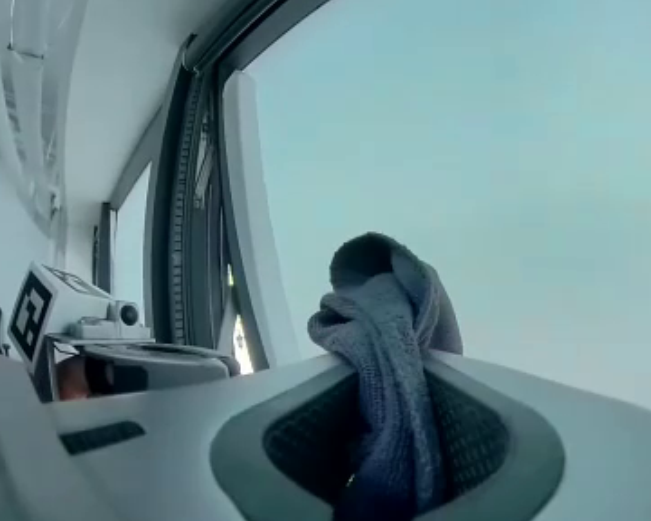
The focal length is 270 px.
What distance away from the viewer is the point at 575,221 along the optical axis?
0.195m

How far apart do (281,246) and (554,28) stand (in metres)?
0.520

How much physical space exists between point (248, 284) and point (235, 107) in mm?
362

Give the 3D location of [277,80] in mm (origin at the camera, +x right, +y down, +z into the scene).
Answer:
(-107, -333, 464)

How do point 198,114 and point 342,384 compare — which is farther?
point 198,114

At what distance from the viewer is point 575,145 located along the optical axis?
180 mm

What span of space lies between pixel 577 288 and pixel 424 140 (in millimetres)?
247

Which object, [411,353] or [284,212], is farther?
[284,212]

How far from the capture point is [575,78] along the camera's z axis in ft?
0.533

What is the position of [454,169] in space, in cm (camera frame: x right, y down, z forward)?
(14.5, -10.5, 27.6)

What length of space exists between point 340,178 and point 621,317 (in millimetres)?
396

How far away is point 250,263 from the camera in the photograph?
56.0cm

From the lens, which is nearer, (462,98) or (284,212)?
(462,98)

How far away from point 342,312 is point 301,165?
385 mm

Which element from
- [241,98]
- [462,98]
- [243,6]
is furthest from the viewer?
[241,98]

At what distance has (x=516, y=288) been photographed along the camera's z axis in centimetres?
25.0

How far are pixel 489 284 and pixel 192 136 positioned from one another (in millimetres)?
553

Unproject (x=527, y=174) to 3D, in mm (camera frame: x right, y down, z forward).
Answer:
(206, -87, 221)

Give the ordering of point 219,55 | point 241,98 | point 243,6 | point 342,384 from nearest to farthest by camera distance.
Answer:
1. point 342,384
2. point 243,6
3. point 219,55
4. point 241,98

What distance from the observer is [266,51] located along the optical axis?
478mm

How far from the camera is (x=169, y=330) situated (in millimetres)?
459

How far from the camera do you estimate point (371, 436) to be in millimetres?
97

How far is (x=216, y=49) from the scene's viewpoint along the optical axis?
42.6 cm
